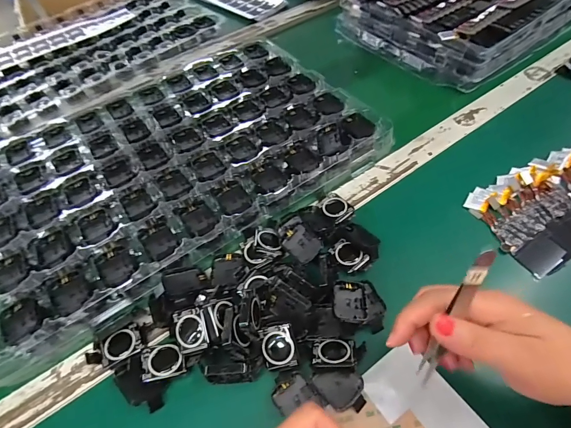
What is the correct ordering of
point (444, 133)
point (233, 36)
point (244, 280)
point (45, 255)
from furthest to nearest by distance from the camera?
1. point (233, 36)
2. point (444, 133)
3. point (45, 255)
4. point (244, 280)

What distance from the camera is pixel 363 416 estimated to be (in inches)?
10.45

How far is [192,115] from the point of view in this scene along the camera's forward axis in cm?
50.5

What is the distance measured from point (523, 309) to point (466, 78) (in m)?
0.435

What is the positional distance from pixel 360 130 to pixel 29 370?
1.421 ft

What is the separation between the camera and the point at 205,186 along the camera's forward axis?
0.412 metres

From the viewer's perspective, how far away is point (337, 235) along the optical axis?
36.6 cm

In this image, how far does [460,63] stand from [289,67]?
26.2cm

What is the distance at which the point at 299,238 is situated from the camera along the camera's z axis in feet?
1.162

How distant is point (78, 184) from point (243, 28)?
454mm

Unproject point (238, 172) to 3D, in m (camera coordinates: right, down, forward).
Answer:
(-0.054, -0.049, 0.417)

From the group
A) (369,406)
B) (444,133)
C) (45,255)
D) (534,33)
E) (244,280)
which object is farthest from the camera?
(534,33)

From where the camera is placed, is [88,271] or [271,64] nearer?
[88,271]

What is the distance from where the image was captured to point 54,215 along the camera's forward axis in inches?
16.32

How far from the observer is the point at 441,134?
0.453m

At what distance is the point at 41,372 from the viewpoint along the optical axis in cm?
33.2

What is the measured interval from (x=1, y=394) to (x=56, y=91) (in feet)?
1.626

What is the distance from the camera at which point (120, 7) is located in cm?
78.4

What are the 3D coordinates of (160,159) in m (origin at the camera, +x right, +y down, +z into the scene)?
(-0.158, -0.068, 0.456)

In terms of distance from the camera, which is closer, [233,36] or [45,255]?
[45,255]

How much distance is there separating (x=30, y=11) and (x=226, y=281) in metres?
1.799

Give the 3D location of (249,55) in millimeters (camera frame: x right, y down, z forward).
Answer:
(-57, -260, 584)

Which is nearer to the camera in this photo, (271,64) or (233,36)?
(271,64)
